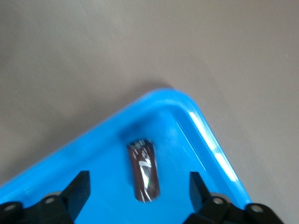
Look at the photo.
Input: how much the gripper must go left-right, up-down and front-back for touching the capacitor located at (144,170)?
Output: Right: 0.1 inches, up: 0.1 inches, forward: 0.9 inches
